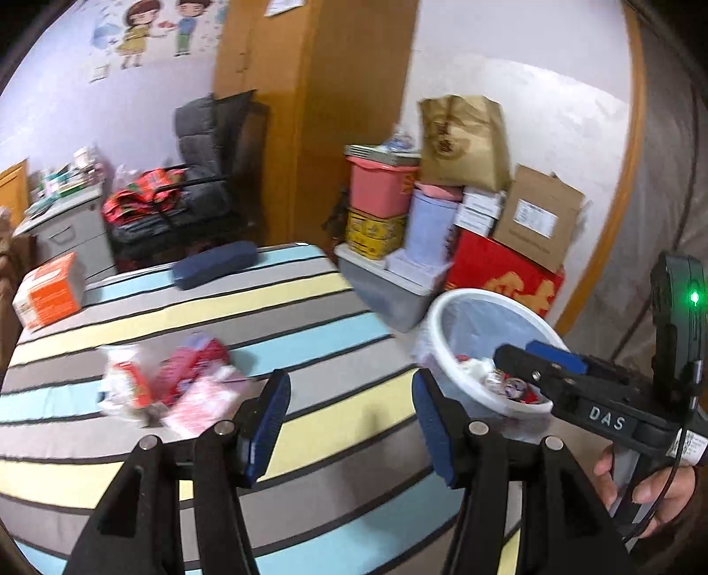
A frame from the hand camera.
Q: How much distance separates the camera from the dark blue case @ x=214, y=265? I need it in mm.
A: Looks like 361 mm.
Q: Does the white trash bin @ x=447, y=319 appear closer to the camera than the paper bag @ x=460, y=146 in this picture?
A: Yes
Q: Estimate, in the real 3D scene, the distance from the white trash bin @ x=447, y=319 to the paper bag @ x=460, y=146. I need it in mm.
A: ~577 mm
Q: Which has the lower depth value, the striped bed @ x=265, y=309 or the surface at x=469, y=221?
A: I'd say the striped bed @ x=265, y=309.
